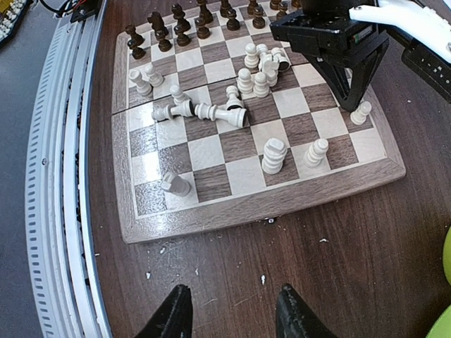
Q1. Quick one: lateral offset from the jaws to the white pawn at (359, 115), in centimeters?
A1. 12.1 centimeters right

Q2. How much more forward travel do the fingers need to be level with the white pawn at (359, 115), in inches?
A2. about 5.5 inches

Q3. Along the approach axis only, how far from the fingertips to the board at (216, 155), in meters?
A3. about 0.143 meters

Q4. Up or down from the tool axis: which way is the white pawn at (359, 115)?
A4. up

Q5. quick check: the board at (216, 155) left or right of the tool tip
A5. left

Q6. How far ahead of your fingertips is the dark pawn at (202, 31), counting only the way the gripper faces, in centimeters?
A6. about 23.2 centimeters

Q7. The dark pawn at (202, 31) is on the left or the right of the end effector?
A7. left

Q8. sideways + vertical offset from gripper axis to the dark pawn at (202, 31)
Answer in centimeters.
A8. 3.4 centimeters left; 13.4 centimeters up

